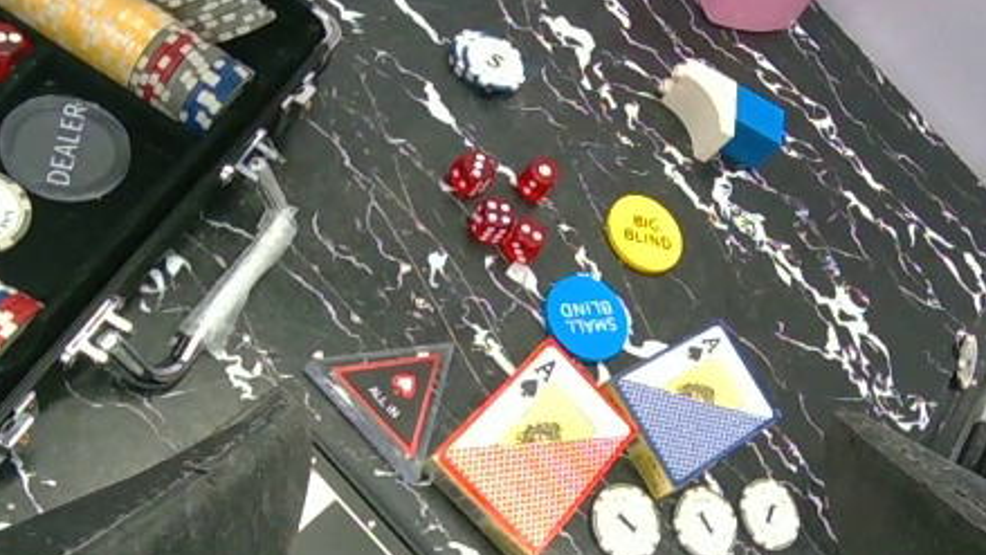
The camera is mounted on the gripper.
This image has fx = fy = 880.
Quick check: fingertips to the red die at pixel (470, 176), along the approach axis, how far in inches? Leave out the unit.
10.9

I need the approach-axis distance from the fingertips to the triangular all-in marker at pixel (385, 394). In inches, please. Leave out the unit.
6.0

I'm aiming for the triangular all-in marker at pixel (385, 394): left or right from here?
left

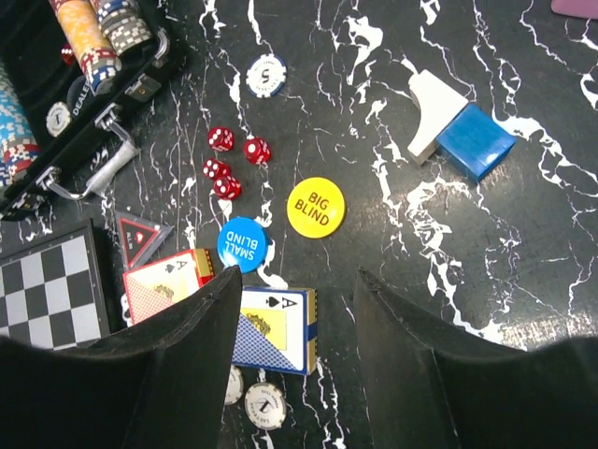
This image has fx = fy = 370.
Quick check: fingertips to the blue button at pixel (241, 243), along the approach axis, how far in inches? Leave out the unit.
4.8

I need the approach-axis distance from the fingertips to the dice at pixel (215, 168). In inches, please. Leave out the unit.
6.7

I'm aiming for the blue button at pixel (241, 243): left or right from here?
left

